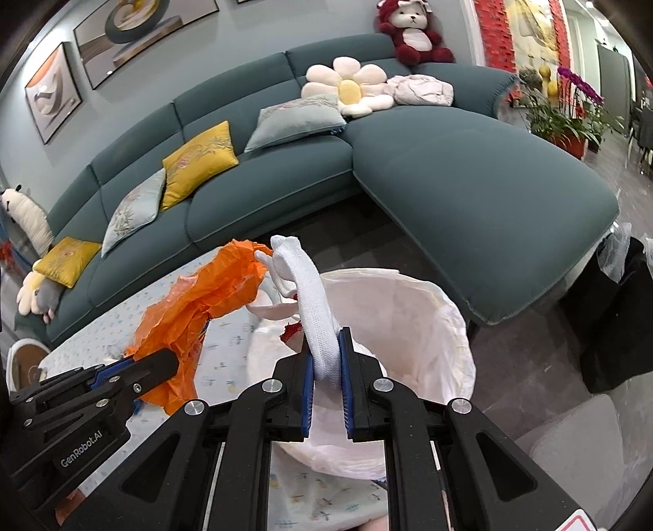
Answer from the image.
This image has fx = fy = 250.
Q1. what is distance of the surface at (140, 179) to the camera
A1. 43.1 in

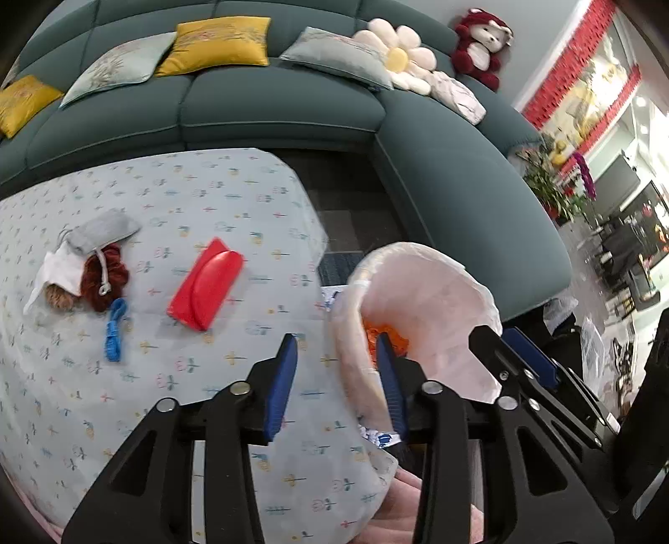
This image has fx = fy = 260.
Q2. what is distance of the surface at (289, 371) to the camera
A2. 3.9 in

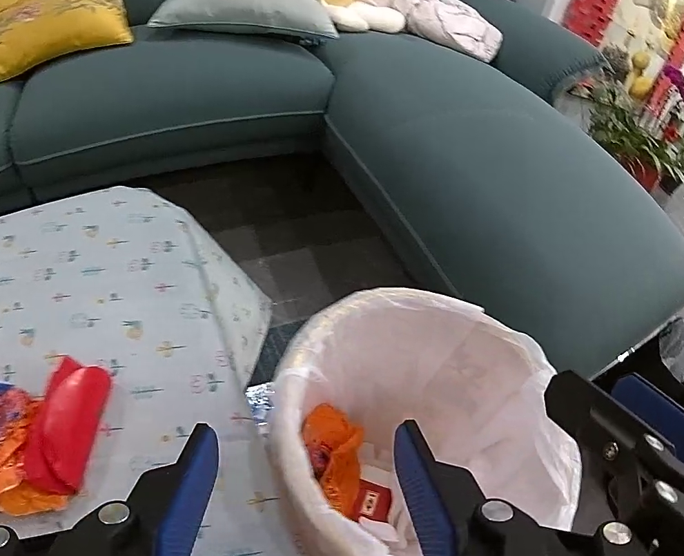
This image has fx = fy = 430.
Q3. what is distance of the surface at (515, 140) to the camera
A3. 30.6 in

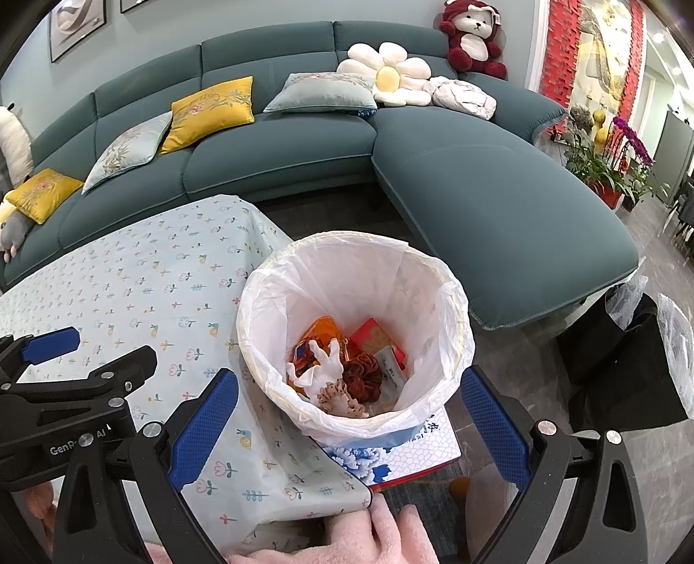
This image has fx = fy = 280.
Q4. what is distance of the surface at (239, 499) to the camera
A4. 6.9 in

